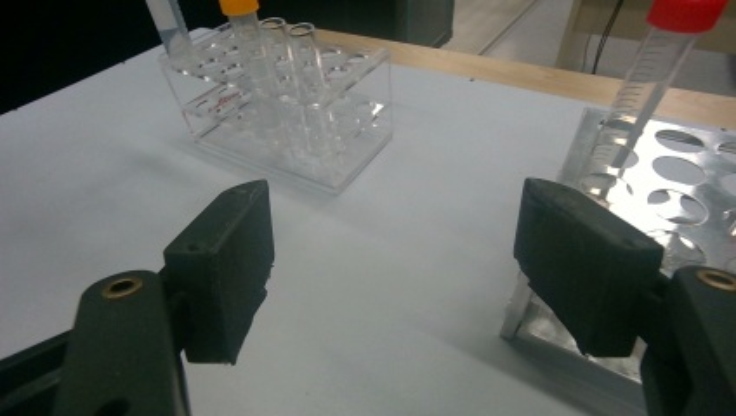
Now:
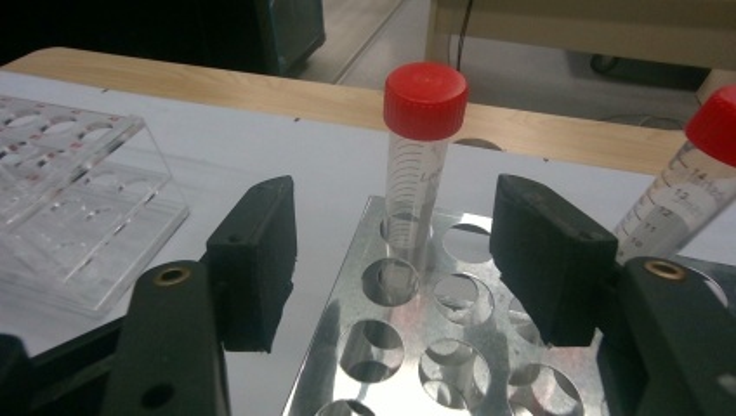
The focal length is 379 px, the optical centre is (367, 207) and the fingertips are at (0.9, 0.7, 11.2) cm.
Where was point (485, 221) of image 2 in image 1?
[700, 132]
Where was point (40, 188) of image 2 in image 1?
[331, 88]
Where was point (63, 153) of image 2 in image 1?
[341, 69]
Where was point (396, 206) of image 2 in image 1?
[614, 111]
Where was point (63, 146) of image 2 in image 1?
[339, 64]
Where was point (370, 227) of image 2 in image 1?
[590, 130]
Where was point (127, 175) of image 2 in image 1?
[358, 100]
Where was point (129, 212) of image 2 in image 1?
[364, 122]
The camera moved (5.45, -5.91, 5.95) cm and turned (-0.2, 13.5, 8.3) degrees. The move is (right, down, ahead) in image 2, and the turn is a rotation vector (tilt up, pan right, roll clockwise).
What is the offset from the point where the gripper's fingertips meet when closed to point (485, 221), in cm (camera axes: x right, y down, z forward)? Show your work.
Same point in image 1: (700, 132)
Lens distortion: small
Corrected for the turn = (700, 132) rotated by (0.2, -13.5, -8.3) degrees = (556, 107)
Parallax in y = 107 - 221 = -114 px
Pixels from centre = 107 - 207 = -100 px
Depth = (focal length * move down - pixels from centre * move ahead) / parallax = (379 * (-5.91) - (-100) * 5.95) / (-114) = (-2239.89 - (-595)) / (-114) = -1644.89 / (-114) = 14.4 cm
Right of the camera = (x - centre x) * depth / focal length = (485 - 367) * 14.4 / 379 = 4.5 cm
Down from the camera = (y - centre y) * depth / focal length = (221 - 207) * 14.4 / 379 = 0.5 cm
Offset = (right, down, depth) - fingertips = (4.5, 0.5, 14.4) - (0.9, 0.7, 11.2) = (3.6, -0.2, 3.2) cm
Would the fingertips close on that exact spot? no
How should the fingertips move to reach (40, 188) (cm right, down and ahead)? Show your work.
Same point in image 1: (331, 88)
Lens distortion: small
Corrected for the turn = (331, 88) rotated by (0.2, -13.5, -8.3) degrees = (219, 93)
Parallax in x = 219 - 40 = 179 px
Pixels from centre = 219 - 367 = -148 px
Depth = (focal length * move right - pixels from centre * move ahead) / parallax = (379 * 5.45 - (-148) * 5.95) / 179 = (2065.55 - (-880.6)) / 179 = 2946.15 / 179 = 16.5 cm
Right of the camera ~ -14.4 cm
Down from the camera ~ -0.9 cm
Offset = (right, down, depth) - fingertips = (-14.4, -0.9, 16.5) - (0.9, 0.7, 11.2) = (-15.3, -1.6, 5.3) cm
Would the fingertips close on that exact spot? no
